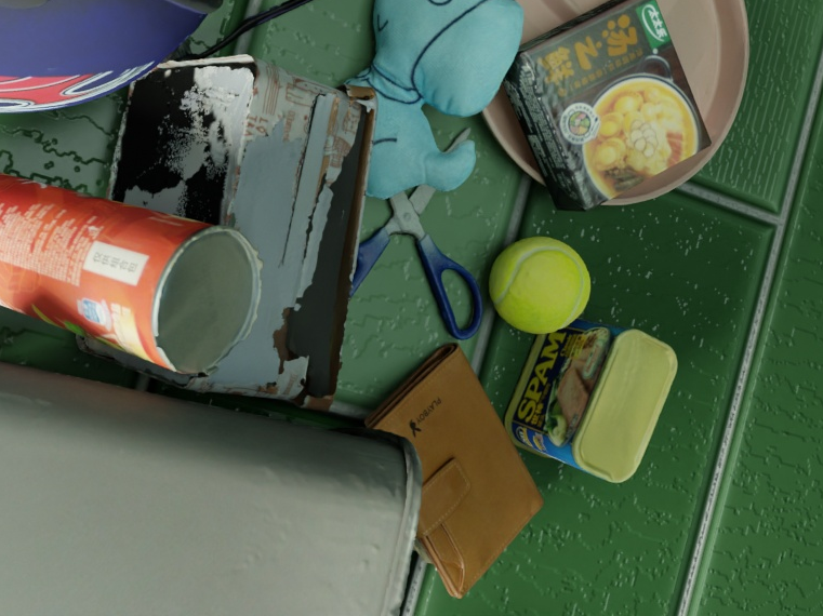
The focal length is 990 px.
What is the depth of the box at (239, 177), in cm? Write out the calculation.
Opposite edges: (261, 60), (201, 392)
Real size ~ 19.5 cm
Size in pixels = sqrt((261 - 201)**2 + (392 - 60)**2) = 337 px
Depth = focal length * real size / size in pixels = 990 * 19.5 / 337 = 57.3 cm
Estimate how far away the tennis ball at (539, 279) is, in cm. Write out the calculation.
Opposite edges: (488, 285), (591, 285)
Real size ~ 6.9 cm
Size in pixels = 591 - 488 = 103 px
Depth = focal length * real size / size in pixels = 990 * 6.9 / 103 = 66.3 cm
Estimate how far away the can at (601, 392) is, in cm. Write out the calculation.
Opposite edges: (635, 329), (578, 469)
Real size ~ 10.2 cm
Size in pixels = sqrt((635 - 578)**2 + (469 - 329)**2) = 151 px
Depth = focal length * real size / size in pixels = 990 * 10.2 / 151 = 66.9 cm
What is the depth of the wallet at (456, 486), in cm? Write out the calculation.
Opposite edges: (405, 379), (500, 555)
Real size ~ 13.2 cm
Size in pixels = sqrt((500 - 405)**2 + (555 - 379)**2) = 200 px
Depth = focal length * real size / size in pixels = 990 * 13.2 / 200 = 65.3 cm
